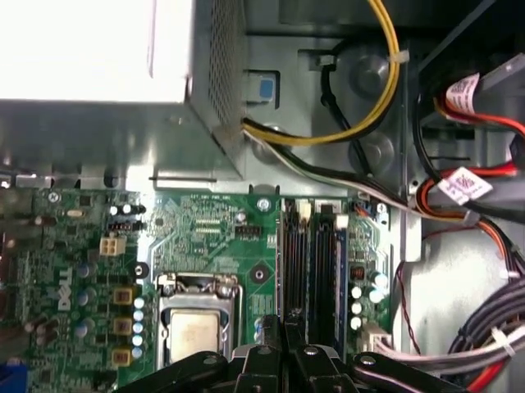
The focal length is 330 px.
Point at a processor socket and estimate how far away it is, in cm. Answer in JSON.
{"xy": [195, 328], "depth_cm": 19.5}
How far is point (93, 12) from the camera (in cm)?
6.3
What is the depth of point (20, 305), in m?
0.202
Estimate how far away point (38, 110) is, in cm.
7.0
